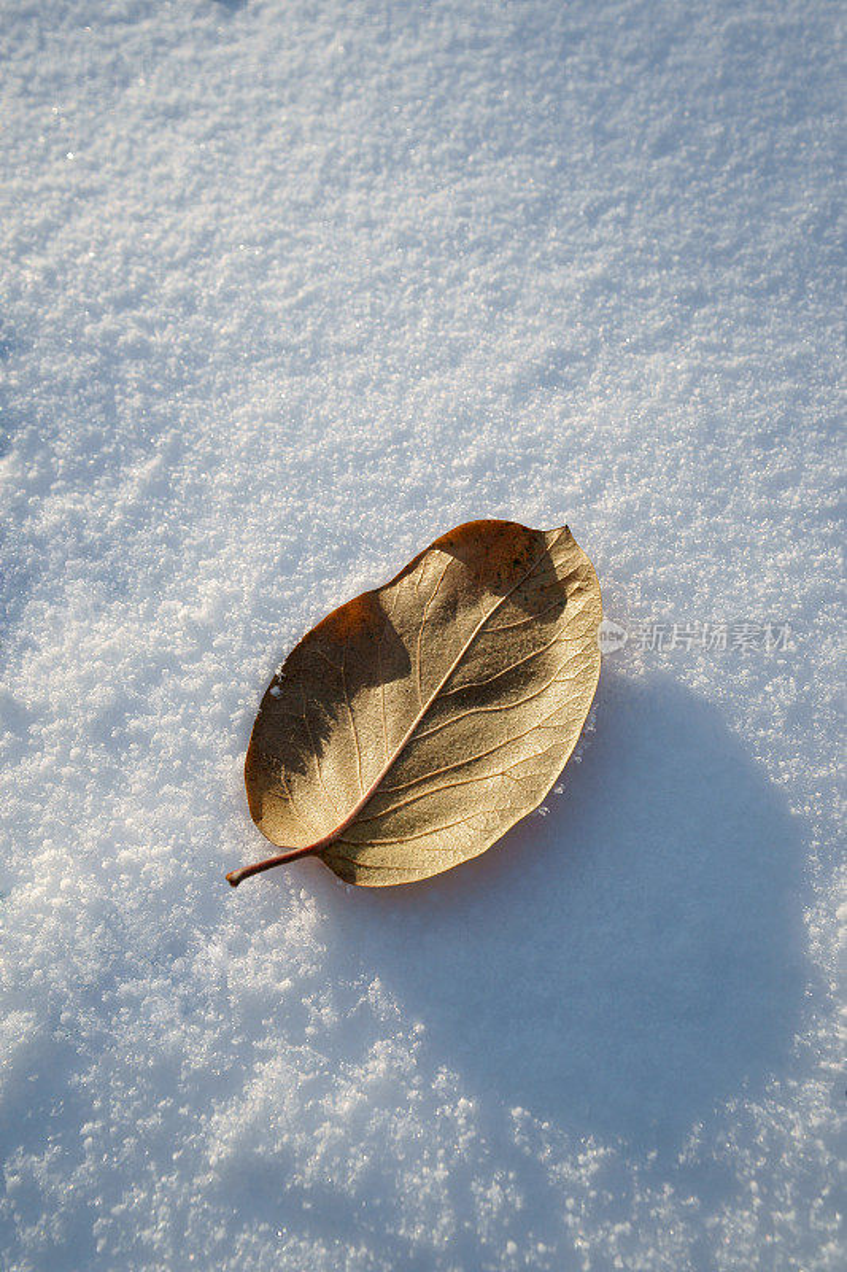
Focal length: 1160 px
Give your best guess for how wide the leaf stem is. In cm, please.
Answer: 0.2 cm
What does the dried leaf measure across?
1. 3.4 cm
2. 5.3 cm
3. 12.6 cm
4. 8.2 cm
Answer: 2
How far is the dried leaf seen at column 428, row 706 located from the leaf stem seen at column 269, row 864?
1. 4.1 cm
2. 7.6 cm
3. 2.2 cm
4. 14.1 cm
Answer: 1
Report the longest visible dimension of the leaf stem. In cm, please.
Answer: 1.8 cm
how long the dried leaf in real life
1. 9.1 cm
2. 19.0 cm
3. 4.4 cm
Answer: 1
